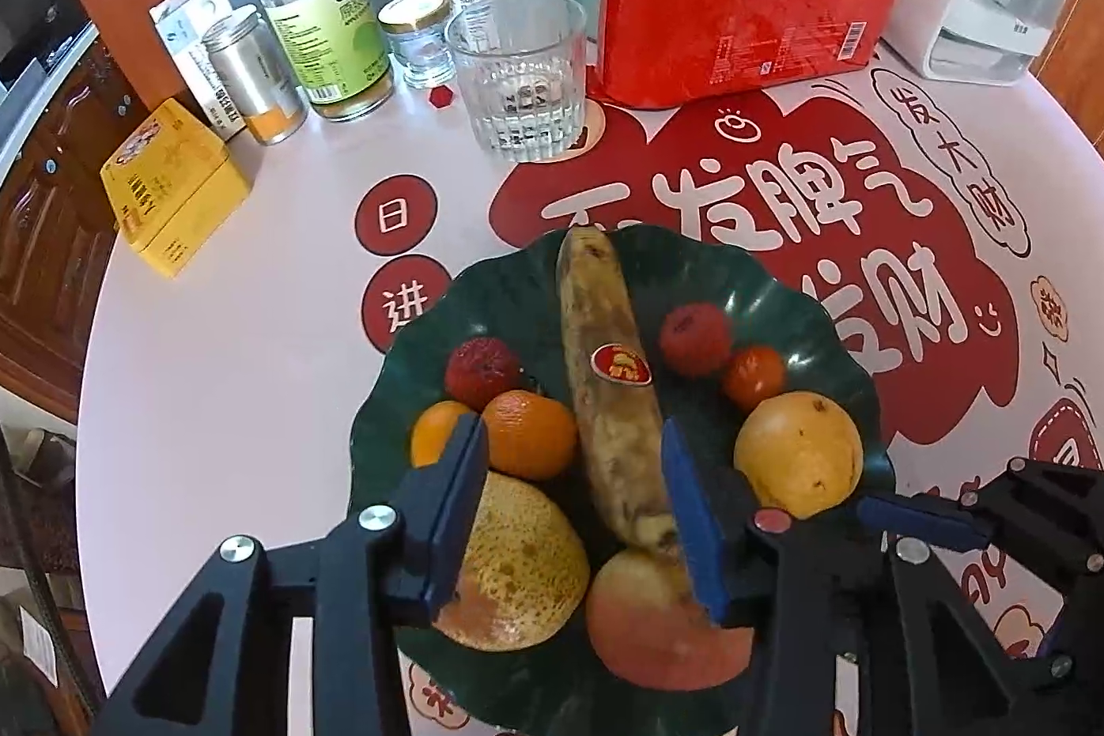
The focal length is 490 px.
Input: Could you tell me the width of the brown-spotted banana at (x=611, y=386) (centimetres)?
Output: About 3.3 centimetres across.
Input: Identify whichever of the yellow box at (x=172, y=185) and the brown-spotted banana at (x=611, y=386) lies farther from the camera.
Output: It would be the yellow box.
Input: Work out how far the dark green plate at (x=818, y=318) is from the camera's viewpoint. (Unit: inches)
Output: The depth is 8.4 inches.
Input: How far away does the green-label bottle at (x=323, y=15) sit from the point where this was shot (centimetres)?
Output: It's roughly 24.9 centimetres from the lens.
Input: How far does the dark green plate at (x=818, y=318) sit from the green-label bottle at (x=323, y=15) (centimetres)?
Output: It's about 34.6 centimetres.
